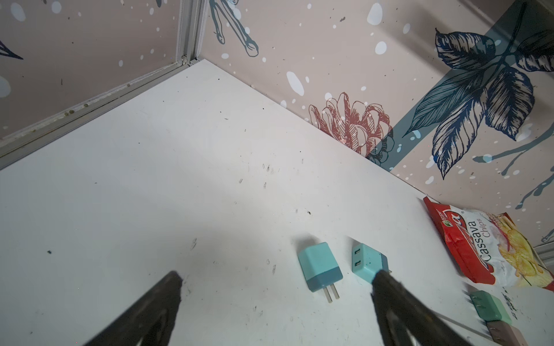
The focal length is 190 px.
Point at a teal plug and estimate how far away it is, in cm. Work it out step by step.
Position in the image: (318, 262)
Opposite edges: (306, 280), (338, 266)
Size in the image = √((338 - 306)² + (280 - 266)²) = 35 px
True size ≈ 4.5 cm
Depth = focal length × true size / size in the image = 190 × 4.5 / 35 = 24.4 cm
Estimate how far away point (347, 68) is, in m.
0.459
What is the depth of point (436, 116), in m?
0.479
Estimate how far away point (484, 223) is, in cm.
46.7
